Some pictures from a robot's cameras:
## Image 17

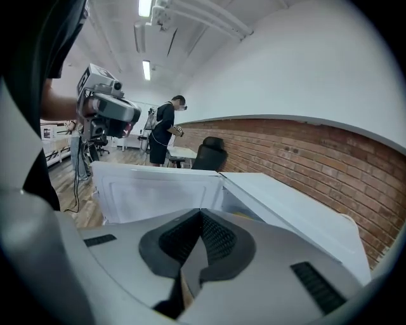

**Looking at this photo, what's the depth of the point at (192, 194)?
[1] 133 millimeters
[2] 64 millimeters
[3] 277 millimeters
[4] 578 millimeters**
3

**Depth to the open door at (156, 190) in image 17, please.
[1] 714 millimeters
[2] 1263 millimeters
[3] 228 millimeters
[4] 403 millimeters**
3

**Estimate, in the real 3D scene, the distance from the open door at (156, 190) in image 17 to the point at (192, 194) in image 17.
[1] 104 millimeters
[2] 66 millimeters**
1

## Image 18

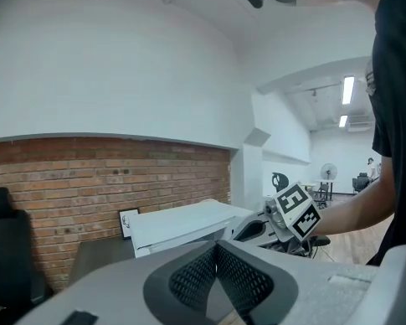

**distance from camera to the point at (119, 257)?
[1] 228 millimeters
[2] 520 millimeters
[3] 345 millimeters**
2

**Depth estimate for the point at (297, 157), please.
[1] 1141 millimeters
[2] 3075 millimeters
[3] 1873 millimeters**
2

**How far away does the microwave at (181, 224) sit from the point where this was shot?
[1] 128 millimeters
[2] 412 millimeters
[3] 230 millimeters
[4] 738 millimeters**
2

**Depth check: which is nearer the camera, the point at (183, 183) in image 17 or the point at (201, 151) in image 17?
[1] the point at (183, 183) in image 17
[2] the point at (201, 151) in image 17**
1

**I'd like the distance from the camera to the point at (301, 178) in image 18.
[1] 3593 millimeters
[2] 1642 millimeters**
1

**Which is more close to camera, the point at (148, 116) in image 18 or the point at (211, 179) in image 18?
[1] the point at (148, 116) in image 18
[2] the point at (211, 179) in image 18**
1

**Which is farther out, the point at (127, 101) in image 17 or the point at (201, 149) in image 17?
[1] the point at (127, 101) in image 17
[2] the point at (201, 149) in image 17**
2

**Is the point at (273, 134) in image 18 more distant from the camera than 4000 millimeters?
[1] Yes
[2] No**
2

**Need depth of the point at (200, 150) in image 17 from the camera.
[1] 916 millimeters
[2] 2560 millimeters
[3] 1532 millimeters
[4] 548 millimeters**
3

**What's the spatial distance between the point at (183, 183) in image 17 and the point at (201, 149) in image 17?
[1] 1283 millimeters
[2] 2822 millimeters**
1

